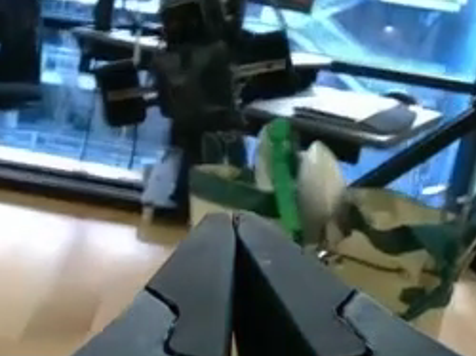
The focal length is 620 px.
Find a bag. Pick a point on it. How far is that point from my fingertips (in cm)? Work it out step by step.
Where the fingertips would meet: at (226, 239), depth ≈ 11.0 cm
Bag: at (402, 250), depth ≈ 41.2 cm
Ahead = object depth − fingertip depth = 41.2 − 11.0 = 30.2 cm
Right of the fingertips ≈ 14.6 cm
Down from the fingertips ≈ 6.0 cm
Total distance = √(ahead² + right² + down²) = √(30.2² + 14.6² + 6.0²) = 34.1 cm
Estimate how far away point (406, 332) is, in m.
0.07
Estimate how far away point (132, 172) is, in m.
0.87
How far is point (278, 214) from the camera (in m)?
0.43
